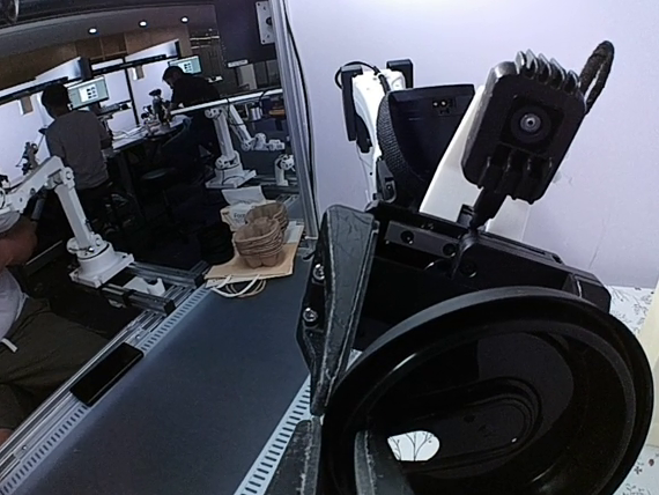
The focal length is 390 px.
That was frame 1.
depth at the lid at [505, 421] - 9.4 centimetres
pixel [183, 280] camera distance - 91.5 centimetres
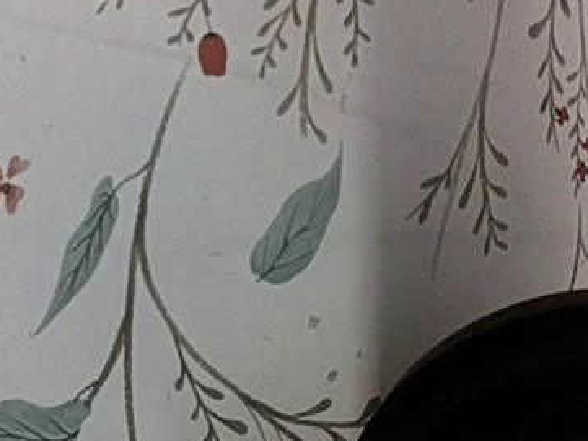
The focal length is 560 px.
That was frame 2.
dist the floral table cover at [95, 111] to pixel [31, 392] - 5.4 centimetres
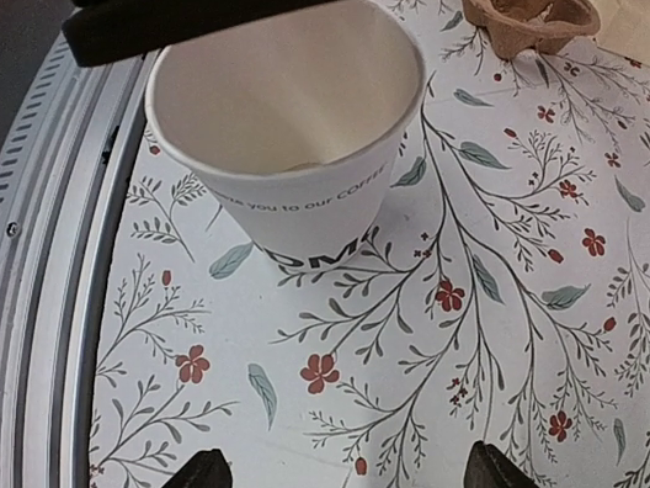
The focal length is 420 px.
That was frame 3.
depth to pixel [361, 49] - 14.6 centimetres
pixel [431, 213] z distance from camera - 21.9 centimetres
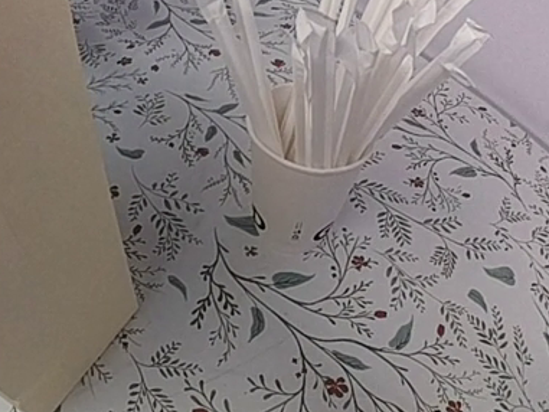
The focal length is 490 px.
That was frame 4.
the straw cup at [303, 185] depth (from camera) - 30.9 centimetres
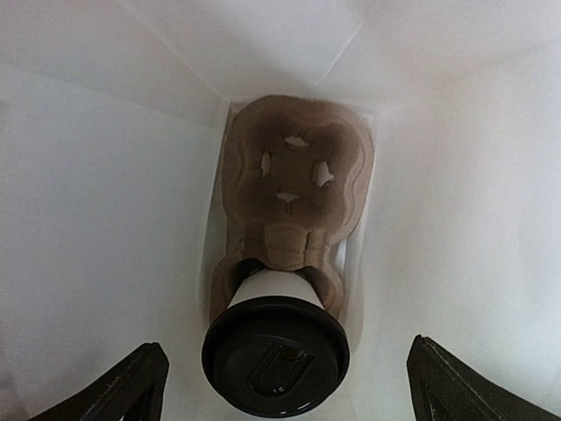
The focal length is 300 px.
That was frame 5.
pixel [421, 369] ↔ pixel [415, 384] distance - 0.9 centimetres
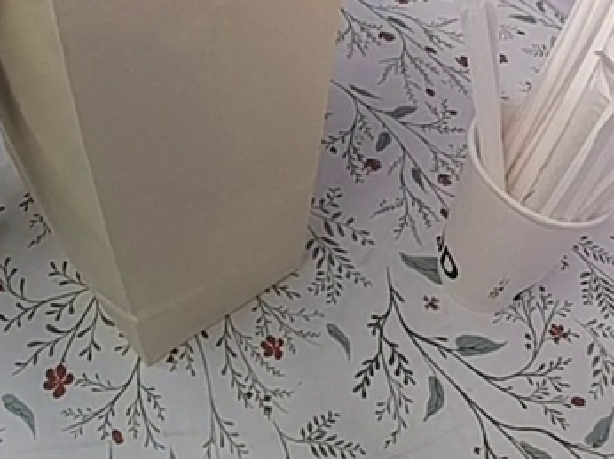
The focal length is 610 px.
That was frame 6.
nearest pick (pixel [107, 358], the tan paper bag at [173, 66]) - the tan paper bag at [173, 66]
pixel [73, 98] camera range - 16.5 centimetres
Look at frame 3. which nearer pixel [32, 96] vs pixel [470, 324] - pixel [470, 324]
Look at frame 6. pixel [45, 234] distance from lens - 36.5 centimetres
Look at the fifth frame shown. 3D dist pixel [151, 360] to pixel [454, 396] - 9.9 centimetres
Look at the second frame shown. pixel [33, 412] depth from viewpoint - 9.3 centimetres
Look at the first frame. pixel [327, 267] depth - 13.7 centimetres
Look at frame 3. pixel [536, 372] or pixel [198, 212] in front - pixel [536, 372]
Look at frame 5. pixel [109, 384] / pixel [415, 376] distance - 10.2 centimetres
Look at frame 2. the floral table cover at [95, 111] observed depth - 9.4 centimetres
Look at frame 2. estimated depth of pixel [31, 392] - 9.3 centimetres
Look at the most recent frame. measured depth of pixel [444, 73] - 50.6 centimetres
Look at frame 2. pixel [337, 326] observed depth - 10.3 centimetres
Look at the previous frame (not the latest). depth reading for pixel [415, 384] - 9.0 centimetres
